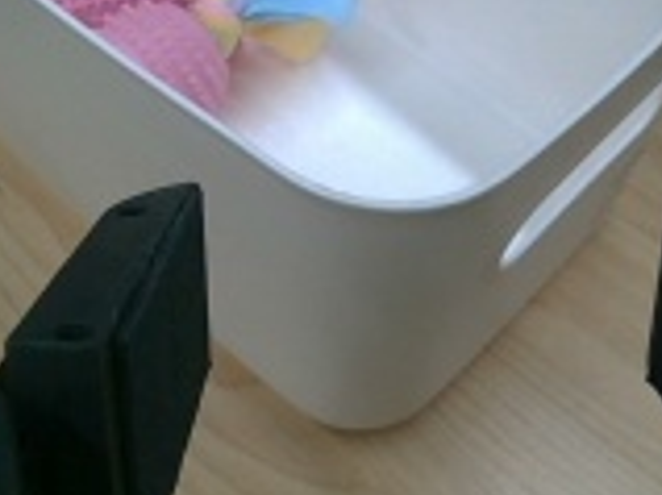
<question>How much distance lies between point x=351, y=268 and point x=201, y=180, point to point in cm? Roughly is fine.</question>
<answer>5</answer>
<question>I'd like the distance from the camera to point x=201, y=180. Report lengths in cm. Roughly is fine.</question>
<answer>22</answer>
<question>Is point x=376, y=438 more than 20 cm from where the picture was taken?</question>
<answer>Yes.</answer>
